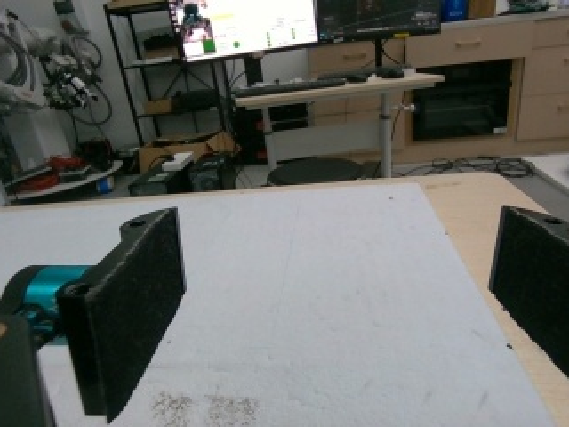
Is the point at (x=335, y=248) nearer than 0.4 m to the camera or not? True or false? True.
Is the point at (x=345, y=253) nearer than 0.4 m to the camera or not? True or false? True.
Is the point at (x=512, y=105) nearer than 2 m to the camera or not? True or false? False.
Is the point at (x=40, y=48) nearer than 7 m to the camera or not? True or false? True.
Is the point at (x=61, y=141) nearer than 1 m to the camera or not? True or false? False.
